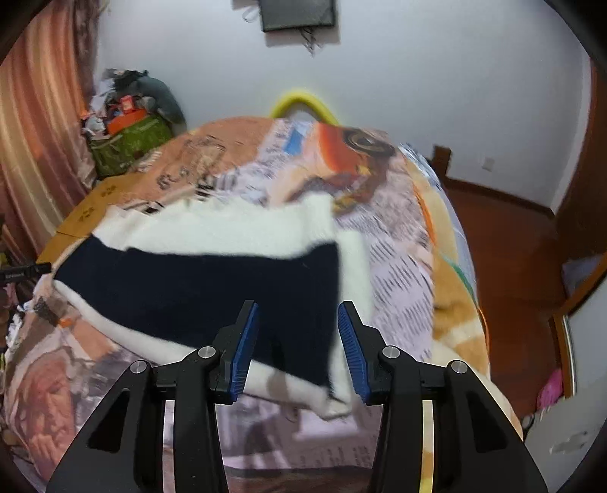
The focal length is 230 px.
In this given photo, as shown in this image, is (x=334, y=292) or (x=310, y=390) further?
(x=334, y=292)

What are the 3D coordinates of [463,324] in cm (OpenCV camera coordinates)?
(18.4, 8.1, 20.1)

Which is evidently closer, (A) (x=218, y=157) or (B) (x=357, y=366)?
(B) (x=357, y=366)

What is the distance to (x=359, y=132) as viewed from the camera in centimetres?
58.9

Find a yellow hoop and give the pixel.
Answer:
(304, 101)

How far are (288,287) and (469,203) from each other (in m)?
1.604

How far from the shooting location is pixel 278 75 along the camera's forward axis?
1.097m

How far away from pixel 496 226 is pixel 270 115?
1613 millimetres

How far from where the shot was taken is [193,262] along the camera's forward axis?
0.225 m

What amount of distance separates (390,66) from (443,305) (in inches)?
52.41

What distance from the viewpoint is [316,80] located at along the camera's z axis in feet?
3.562

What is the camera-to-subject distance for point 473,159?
45.25 inches

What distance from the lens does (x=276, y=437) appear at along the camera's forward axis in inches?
5.48

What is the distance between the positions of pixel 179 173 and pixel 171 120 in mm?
1194

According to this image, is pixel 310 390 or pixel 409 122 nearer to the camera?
pixel 310 390

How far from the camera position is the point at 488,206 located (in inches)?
47.57

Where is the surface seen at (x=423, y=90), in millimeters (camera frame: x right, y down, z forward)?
(720, -915, 956)

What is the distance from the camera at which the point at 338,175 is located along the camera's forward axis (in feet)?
1.535
